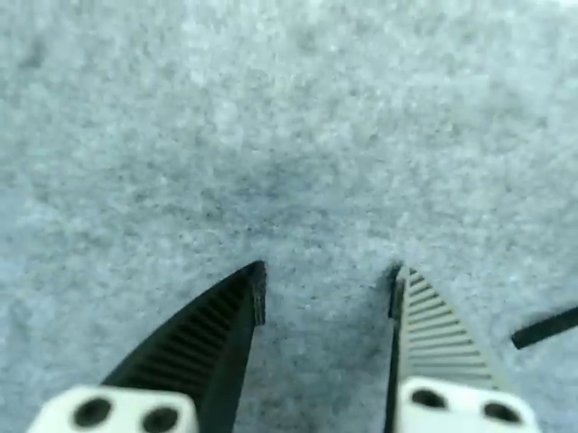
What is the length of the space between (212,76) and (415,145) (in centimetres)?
6.7

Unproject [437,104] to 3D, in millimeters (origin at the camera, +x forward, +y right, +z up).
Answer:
(125, 46, 35)

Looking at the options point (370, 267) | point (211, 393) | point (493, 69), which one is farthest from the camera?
point (370, 267)

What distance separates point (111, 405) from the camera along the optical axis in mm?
74

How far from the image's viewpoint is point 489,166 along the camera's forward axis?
12.9 cm

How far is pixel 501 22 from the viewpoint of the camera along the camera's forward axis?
0.117 metres

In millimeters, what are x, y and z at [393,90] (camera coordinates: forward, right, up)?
(125, 32, 39)

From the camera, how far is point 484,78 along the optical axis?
0.122 metres

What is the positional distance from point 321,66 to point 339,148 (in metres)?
0.025

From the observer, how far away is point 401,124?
0.127 metres

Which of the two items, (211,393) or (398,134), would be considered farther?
(398,134)

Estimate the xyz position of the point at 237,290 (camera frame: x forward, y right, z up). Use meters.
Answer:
(0.113, -0.014, -0.020)

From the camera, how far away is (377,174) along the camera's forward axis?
132mm

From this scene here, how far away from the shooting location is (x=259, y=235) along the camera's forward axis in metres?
0.141

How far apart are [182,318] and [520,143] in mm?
112

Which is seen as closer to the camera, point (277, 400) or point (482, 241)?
point (482, 241)

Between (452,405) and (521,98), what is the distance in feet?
0.307

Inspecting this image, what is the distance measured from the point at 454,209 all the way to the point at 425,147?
0.023 meters

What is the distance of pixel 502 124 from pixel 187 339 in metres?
0.110

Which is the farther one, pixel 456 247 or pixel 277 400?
pixel 277 400

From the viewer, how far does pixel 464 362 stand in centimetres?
8.7

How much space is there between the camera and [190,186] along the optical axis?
0.138m

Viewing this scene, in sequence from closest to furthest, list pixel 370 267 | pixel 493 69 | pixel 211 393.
pixel 211 393
pixel 493 69
pixel 370 267
